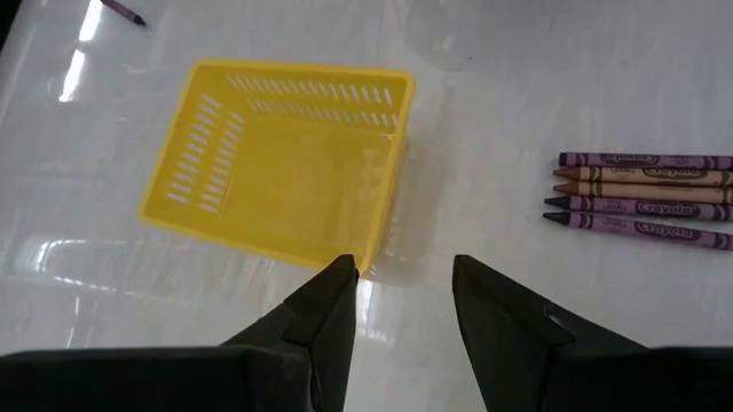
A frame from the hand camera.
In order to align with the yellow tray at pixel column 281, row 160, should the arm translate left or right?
Left.
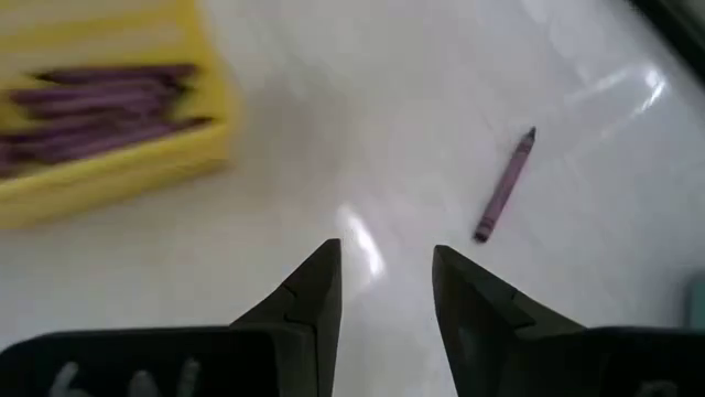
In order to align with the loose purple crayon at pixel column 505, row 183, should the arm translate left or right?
Right.
